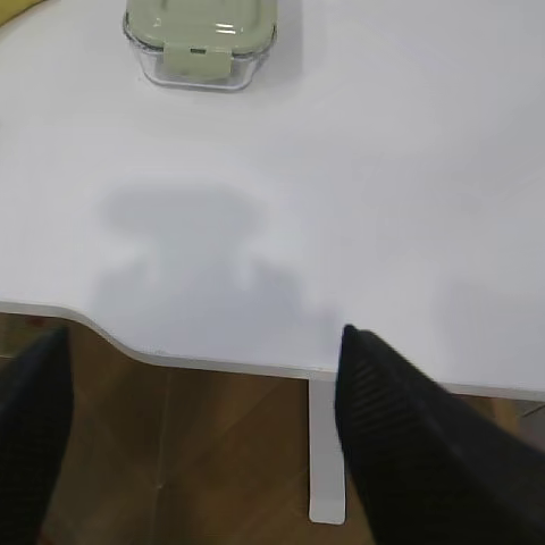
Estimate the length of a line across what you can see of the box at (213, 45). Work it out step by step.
True span ≈ 9.5 cm
Opposite edges: (132, 45), (273, 45)
Span in the image = 273 - 132 = 141 px
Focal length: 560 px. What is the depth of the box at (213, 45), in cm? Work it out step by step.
Distance = focal length * true span / span in the image = 560 * 9.5 / 141 = 37.7 cm
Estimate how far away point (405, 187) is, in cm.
38.3
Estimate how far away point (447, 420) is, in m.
0.083
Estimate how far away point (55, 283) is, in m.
0.335
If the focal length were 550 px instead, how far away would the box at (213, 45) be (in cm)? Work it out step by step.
Distance = focal length * true span / span in the image = 550 * 9.5 / 141 = 37.1 cm
